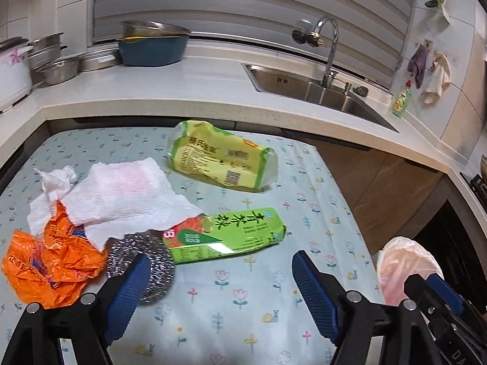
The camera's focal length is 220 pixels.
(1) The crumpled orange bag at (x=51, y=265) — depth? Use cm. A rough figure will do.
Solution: 18 centimeters
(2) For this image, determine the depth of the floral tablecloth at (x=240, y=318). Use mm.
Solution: 201 millimeters
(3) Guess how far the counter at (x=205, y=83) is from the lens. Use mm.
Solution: 519 millimeters
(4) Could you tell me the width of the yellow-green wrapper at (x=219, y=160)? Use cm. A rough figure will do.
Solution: 8 centimeters
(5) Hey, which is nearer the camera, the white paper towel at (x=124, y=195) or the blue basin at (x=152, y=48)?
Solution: the white paper towel
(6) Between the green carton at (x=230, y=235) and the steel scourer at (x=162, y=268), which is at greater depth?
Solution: the green carton
